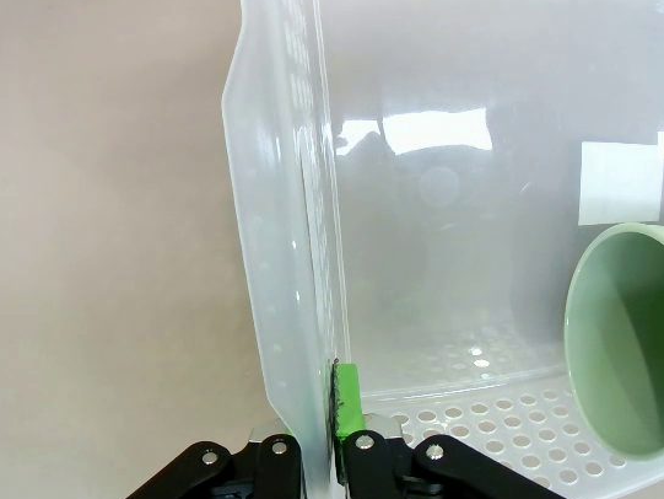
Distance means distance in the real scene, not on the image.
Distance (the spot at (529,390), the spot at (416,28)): 0.183 m
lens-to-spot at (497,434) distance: 0.198 m
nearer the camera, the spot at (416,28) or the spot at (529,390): the spot at (416,28)
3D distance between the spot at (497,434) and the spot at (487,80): 0.166 m
